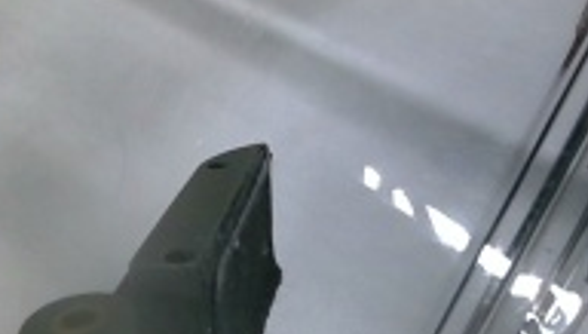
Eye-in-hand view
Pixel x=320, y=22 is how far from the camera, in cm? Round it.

Estimated at 20 cm.

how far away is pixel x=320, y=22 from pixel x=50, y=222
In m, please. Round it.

0.09 m or so.

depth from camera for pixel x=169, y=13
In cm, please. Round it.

It's 22 cm away.

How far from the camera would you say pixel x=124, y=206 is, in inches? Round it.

Estimated at 7 in.

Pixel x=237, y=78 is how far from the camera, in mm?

About 199 mm.

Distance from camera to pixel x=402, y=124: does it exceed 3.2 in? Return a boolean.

True

